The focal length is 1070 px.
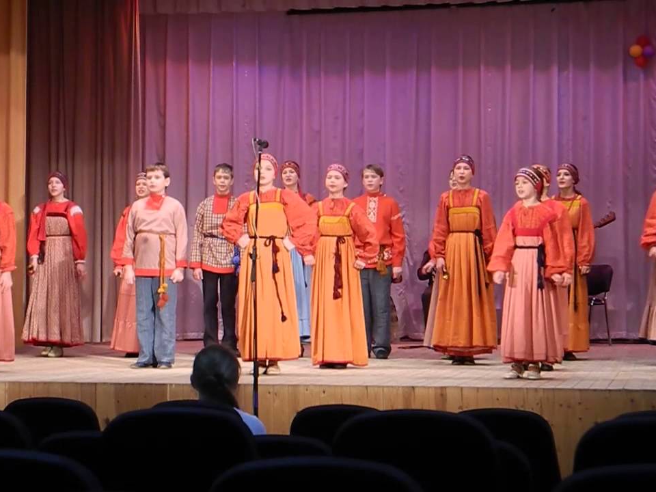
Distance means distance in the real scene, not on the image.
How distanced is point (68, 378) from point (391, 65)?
642 cm

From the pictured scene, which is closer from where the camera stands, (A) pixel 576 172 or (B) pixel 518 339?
(B) pixel 518 339

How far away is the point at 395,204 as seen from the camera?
10051 millimetres

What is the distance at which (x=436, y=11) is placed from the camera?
11946 mm

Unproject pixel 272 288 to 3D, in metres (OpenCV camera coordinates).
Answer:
(-0.42, 0.31, 7.95)

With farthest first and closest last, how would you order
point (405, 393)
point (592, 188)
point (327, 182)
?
point (592, 188) > point (327, 182) > point (405, 393)

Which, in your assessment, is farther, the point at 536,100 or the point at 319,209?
the point at 536,100

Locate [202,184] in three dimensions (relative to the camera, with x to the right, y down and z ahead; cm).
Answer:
(-146, -72, 1237)

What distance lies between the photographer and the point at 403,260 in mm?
11935

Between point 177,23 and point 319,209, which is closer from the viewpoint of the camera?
point 319,209

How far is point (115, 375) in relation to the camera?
24.1 ft

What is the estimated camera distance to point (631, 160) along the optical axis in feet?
37.7

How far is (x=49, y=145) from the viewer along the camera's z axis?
11793mm

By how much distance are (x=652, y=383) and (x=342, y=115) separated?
6.36 meters

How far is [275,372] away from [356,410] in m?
4.14

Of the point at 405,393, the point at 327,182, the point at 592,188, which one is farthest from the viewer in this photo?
the point at 592,188

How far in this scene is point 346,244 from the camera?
8.34m

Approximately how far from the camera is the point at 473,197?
337 inches

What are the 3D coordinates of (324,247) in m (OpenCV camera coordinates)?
(-0.03, 0.01, 8.33)

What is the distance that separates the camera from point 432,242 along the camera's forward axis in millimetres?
8670

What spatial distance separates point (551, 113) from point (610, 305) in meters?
2.19

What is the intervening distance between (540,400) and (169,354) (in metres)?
3.20

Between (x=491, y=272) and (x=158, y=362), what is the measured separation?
2794 millimetres
